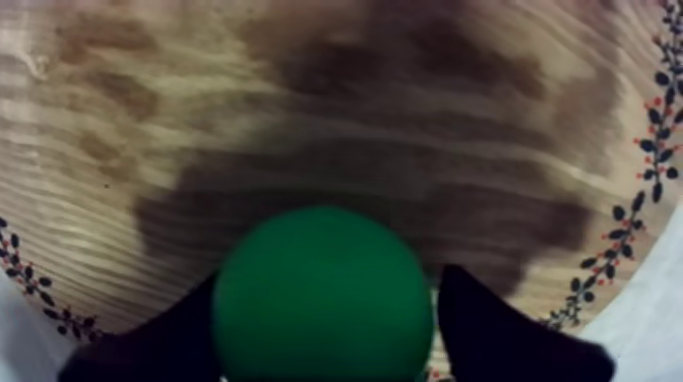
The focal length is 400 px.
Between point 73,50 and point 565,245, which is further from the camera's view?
point 565,245

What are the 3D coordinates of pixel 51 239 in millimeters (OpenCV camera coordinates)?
(-119, 18, 122)

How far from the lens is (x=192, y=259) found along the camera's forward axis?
0.427 feet

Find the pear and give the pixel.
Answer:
(321, 305)

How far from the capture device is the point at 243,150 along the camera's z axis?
4.49 inches

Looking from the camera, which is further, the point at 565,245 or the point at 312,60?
the point at 565,245

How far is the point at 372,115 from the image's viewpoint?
0.11 metres

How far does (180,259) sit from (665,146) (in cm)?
17.9

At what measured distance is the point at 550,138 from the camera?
112mm

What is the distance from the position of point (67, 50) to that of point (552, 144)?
0.16 m

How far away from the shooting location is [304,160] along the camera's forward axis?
11.6cm

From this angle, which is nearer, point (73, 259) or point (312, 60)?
point (312, 60)

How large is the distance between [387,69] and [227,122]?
48mm

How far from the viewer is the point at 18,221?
4.59 inches

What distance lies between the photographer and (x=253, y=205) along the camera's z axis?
4.81 inches

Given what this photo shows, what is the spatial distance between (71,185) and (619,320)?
0.811ft

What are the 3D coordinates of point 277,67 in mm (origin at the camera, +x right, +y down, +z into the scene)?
(-21, -34, 104)

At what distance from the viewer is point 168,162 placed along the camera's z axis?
4.50 inches
